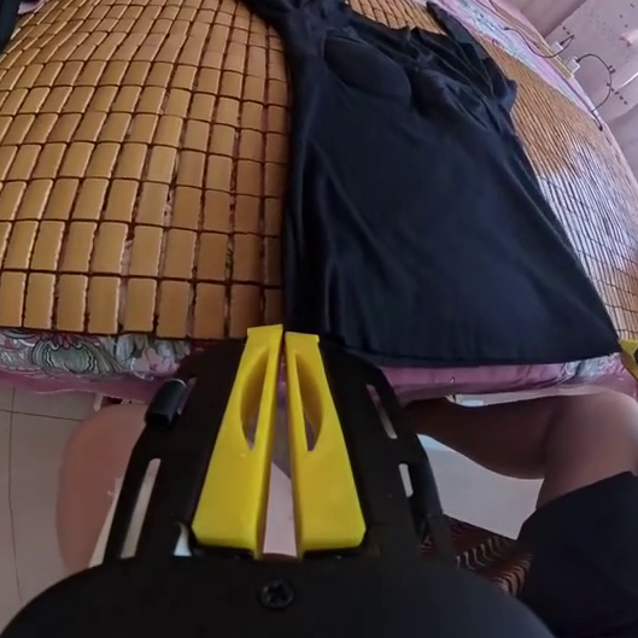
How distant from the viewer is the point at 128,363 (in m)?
0.228

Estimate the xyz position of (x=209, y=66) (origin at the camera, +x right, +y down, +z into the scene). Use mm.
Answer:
(-112, -274, 295)

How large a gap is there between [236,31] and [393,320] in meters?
0.412

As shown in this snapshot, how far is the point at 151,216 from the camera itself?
0.229m

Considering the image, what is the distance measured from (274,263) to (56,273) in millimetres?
165

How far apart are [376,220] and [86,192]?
24.6 centimetres

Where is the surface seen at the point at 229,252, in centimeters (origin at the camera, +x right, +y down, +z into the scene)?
(-6.7, -5.1, 24.9)

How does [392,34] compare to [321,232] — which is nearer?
[321,232]

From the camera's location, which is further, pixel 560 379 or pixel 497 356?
pixel 560 379

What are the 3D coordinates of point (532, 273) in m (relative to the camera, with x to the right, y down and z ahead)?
(0.261, -0.056, 0.368)

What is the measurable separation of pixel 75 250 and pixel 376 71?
40.3 cm

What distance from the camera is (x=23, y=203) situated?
0.636ft

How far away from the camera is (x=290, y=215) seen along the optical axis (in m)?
0.265

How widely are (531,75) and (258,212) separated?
103.5 centimetres

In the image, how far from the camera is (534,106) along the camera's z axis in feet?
2.051

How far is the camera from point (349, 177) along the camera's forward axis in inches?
11.86

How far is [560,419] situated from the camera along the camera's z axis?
18.14 inches

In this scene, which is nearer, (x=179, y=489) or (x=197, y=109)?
(x=179, y=489)

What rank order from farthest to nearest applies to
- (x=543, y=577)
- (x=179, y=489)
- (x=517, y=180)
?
1. (x=517, y=180)
2. (x=543, y=577)
3. (x=179, y=489)

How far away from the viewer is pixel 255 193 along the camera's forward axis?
272mm

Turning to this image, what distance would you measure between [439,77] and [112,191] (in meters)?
0.481

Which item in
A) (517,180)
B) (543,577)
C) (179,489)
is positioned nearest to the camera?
(179,489)

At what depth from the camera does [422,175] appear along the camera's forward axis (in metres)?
0.342
